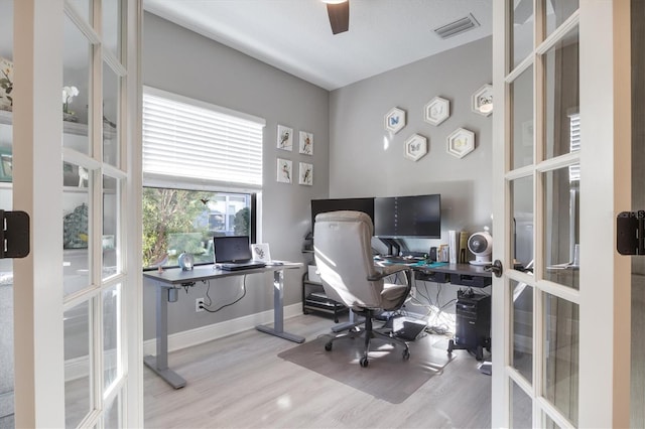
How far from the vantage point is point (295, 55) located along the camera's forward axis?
11.5 ft

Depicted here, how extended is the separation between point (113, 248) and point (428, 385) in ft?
6.93

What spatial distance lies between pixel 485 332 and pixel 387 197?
5.20 ft

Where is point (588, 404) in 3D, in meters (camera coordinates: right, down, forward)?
(0.60, 0.43, 0.76)

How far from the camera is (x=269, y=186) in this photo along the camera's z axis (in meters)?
3.72

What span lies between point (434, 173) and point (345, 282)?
1.69 metres

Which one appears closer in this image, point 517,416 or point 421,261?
point 517,416

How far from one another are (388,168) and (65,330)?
3539 millimetres

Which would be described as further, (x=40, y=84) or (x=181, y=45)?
(x=181, y=45)

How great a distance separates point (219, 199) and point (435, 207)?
7.09 ft

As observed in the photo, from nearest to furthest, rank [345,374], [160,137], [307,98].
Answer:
1. [345,374]
2. [160,137]
3. [307,98]

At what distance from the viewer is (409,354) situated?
274 cm

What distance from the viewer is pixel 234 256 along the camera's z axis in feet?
10.2

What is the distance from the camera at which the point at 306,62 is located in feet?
12.0

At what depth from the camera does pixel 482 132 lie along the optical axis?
127 inches

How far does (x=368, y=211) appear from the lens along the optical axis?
147 inches

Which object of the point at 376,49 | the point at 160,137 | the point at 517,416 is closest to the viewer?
the point at 517,416

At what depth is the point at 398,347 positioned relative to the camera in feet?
9.48

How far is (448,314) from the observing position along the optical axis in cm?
341

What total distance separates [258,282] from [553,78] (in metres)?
3.17

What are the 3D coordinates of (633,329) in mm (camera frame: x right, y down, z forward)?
(880, 327, 947)

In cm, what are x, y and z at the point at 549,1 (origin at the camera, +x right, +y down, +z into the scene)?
(70, -66, 104)

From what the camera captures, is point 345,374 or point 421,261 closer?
point 345,374
